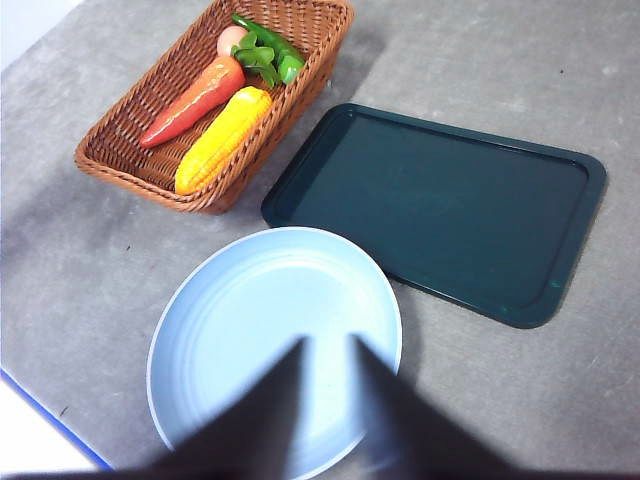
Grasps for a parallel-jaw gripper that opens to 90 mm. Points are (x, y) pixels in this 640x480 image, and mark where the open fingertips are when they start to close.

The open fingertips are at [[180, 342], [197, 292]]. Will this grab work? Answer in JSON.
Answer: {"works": false, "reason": "too_narrow"}

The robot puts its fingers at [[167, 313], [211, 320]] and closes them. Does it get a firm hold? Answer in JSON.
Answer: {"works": true}

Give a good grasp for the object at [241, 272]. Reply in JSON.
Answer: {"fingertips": [[340, 297], [405, 267]]}

